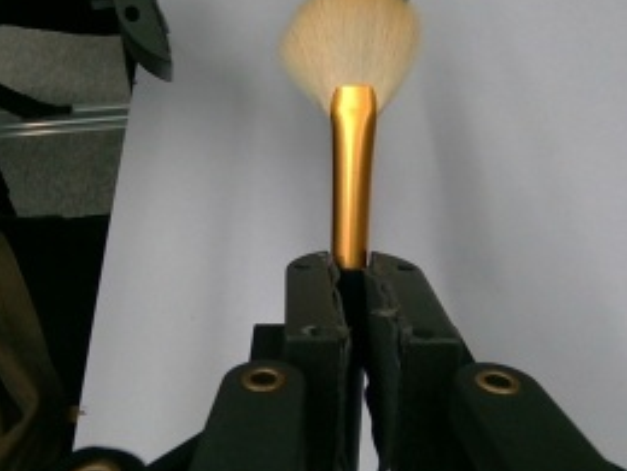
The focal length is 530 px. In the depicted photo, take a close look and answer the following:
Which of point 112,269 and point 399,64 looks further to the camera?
point 112,269

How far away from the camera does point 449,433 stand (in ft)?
0.231

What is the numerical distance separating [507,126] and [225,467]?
275mm

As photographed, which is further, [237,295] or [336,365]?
[237,295]

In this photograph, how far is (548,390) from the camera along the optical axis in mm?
205

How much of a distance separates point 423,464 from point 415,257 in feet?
0.573

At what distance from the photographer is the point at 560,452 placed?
0.179ft

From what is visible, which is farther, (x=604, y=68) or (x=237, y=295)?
(x=604, y=68)

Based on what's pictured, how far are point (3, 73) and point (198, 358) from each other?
1.453 m

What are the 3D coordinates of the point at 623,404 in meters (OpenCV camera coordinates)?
(0.118, 0.065, 0.200)

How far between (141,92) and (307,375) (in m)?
0.288

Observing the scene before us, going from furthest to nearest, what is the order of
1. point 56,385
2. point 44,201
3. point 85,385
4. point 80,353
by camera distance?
point 44,201 > point 80,353 > point 56,385 > point 85,385

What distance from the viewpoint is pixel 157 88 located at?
32.1 cm

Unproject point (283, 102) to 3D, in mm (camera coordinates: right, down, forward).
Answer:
(-18, -77, 309)

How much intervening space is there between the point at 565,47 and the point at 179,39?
0.791 feet

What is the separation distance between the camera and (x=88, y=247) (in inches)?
16.00

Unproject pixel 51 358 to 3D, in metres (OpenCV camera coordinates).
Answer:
(-0.167, 0.078, 0.324)

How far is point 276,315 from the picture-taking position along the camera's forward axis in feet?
0.753

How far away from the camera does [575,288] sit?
9.07 inches

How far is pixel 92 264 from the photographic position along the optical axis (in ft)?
1.293

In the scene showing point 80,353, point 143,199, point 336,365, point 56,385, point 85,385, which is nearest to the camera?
point 336,365

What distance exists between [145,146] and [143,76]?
2.45 inches

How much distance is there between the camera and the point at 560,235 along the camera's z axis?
247 millimetres
